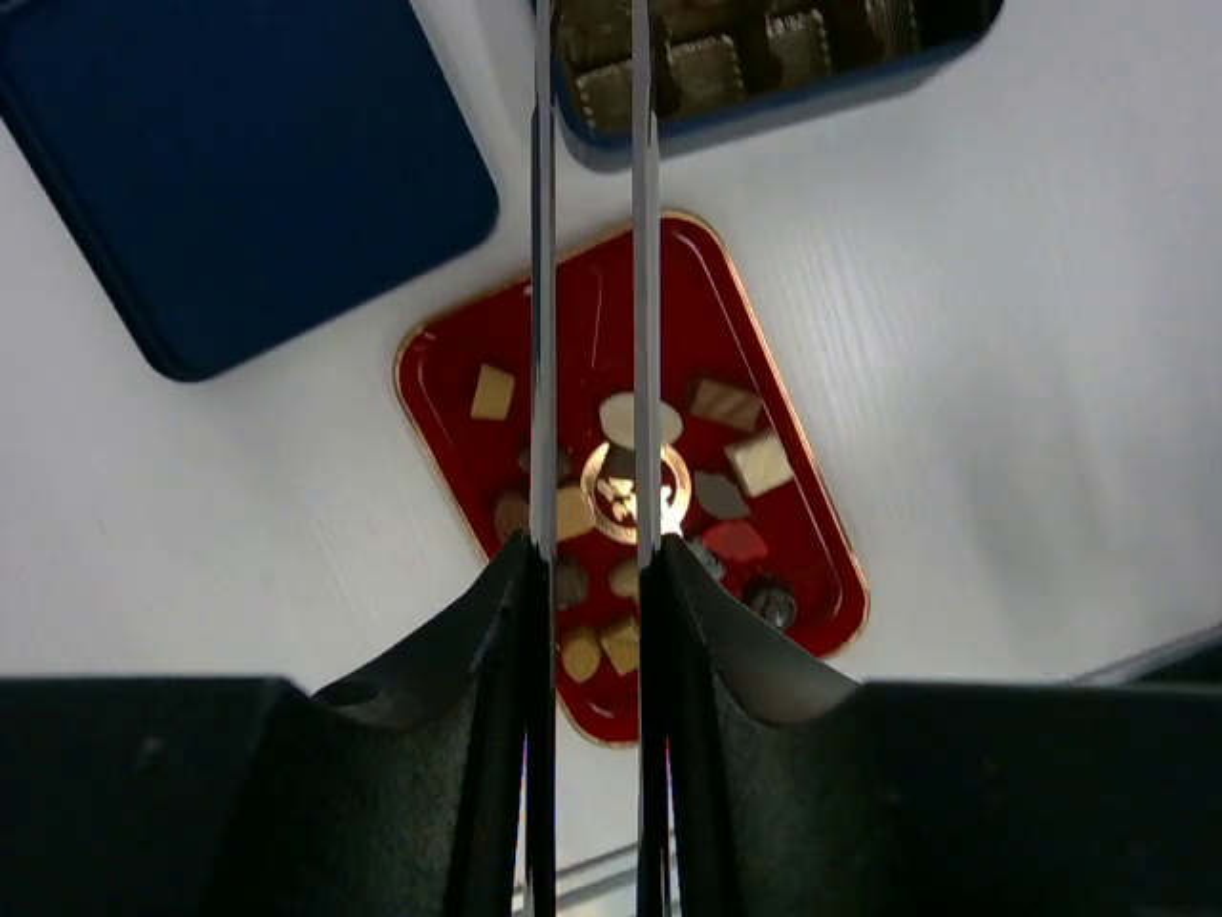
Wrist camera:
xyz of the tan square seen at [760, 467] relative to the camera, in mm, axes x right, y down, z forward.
[72, 2, 367]

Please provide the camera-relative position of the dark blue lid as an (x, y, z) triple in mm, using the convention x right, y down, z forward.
[-167, -140, 348]

